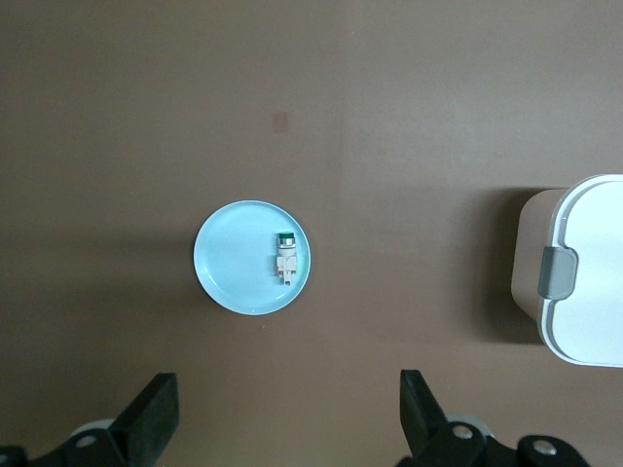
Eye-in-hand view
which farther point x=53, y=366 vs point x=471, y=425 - Point x=53, y=366.
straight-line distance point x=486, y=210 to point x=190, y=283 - 49.3 centimetres.
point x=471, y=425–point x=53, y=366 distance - 75.8 centimetres.
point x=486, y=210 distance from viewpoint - 59.5 centimetres.
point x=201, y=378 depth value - 65.0 centimetres.
